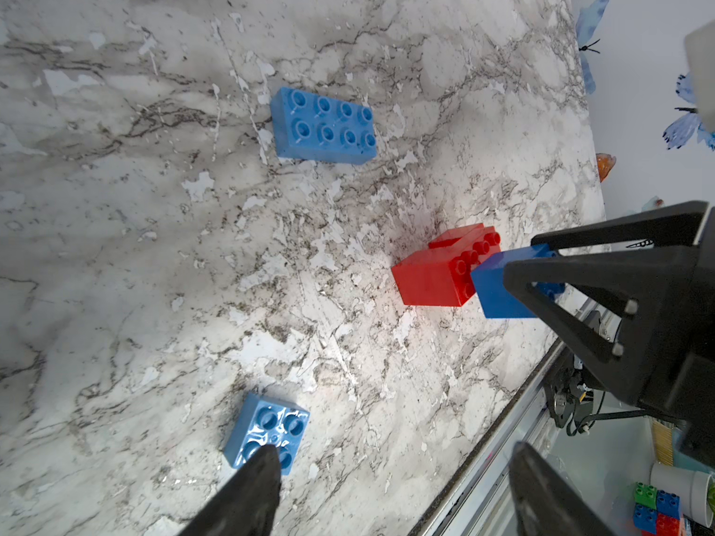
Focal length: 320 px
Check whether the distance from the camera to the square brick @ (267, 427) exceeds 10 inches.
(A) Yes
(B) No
(B)
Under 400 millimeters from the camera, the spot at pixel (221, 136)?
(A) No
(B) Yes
(B)
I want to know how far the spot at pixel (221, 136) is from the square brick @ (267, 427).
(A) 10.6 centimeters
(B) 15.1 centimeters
(B)
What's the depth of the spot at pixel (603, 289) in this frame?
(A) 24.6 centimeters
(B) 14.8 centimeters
(B)
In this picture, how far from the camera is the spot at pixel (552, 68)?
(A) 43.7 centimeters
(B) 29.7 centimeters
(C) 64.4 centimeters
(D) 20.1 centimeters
(A)
